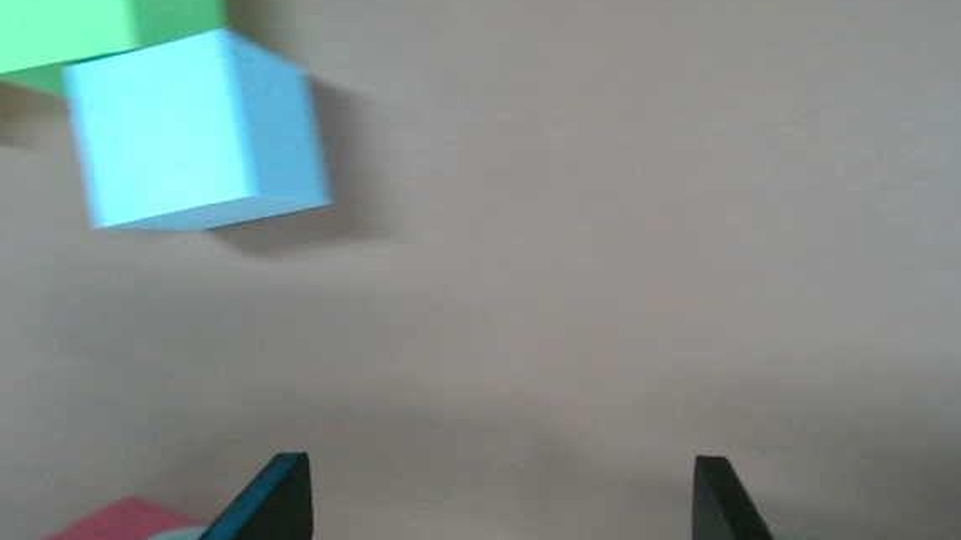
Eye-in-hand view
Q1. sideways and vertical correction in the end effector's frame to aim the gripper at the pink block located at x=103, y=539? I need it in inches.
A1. Shift 6.6 inches to the left and 2.5 inches down.

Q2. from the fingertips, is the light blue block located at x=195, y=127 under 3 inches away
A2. Nope.

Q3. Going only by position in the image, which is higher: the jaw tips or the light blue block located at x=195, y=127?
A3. In the image, the light blue block located at x=195, y=127 appears higher than the jaw tips.

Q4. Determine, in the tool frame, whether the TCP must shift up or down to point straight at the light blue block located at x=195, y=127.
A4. Go up.

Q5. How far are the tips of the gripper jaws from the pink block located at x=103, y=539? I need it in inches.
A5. I'd put it at 7.9 inches.

